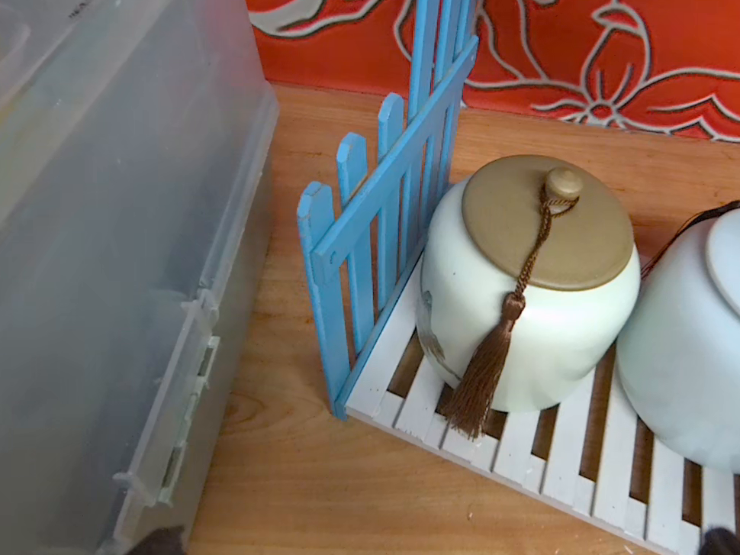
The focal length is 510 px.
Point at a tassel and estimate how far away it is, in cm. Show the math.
Position in the image: (469, 404)
Endpoints: (459, 430), (572, 171)
Apparent size = sqrt((572 - 459)^2 + (430 - 171)^2) = 283 px
Actual size ≈ 14.9 cm
Distance = focal length * actual size / apparent size = 510 * 14.9 / 283 = 26.9 cm
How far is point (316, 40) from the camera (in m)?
0.523
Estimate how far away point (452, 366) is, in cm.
31.0
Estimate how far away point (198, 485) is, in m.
0.265
